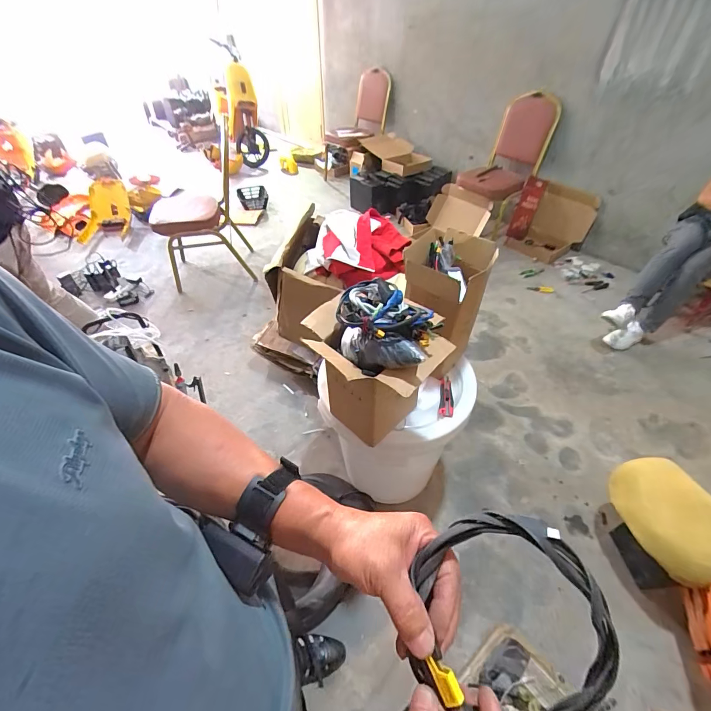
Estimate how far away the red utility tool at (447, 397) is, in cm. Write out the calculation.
Opposite edges: (446, 376), (446, 418)
Real size across the line of sight ≈ 11.9 cm
Size in the image = 418 - 376 = 42 px
Focal length ≈ 370 px
Depth = focal length · real size / size in the image = 370 · 11.9 / 42 = 104.8 cm
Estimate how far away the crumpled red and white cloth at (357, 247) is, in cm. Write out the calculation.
Opposite edges: (307, 251), (404, 250)
Real size across the line of sight ≈ 36.4 cm
Size in the image = √((404 - 307)² + (251 - 250)²) = 97 px
Depth = focal length · real size / size in the image = 370 · 36.4 / 97 = 138.8 cm
